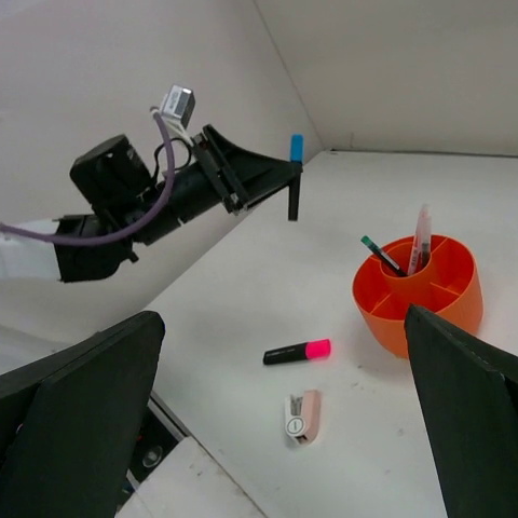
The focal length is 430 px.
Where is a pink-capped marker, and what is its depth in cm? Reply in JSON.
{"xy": [307, 351], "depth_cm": 60.0}
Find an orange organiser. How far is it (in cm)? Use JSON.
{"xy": [445, 286], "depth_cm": 51.2}
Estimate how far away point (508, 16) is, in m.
0.636
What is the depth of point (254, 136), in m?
1.041
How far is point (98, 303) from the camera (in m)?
0.889
